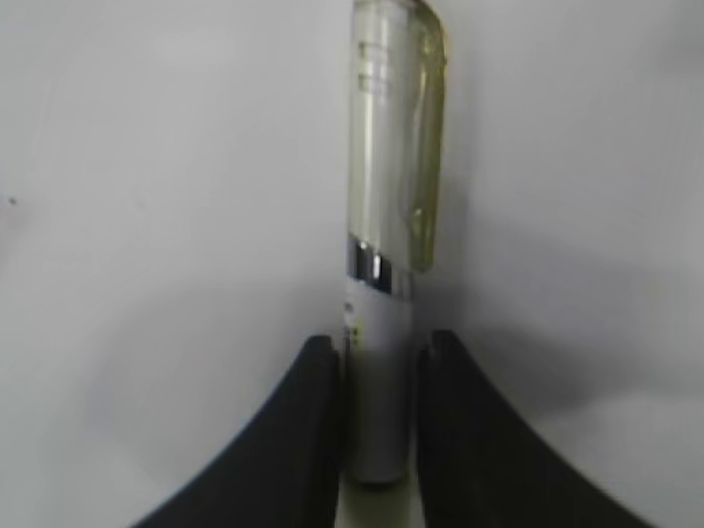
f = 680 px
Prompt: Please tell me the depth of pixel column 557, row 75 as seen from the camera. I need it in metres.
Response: approx. 0.113 m

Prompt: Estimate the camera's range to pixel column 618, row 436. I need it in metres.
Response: approx. 0.123 m

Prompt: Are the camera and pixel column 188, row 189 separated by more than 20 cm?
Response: no

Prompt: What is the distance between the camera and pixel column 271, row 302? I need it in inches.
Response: approx. 4.9 in

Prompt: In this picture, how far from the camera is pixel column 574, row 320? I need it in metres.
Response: approx. 0.120 m

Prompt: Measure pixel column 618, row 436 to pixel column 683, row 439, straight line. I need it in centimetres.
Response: approx. 1.1 cm

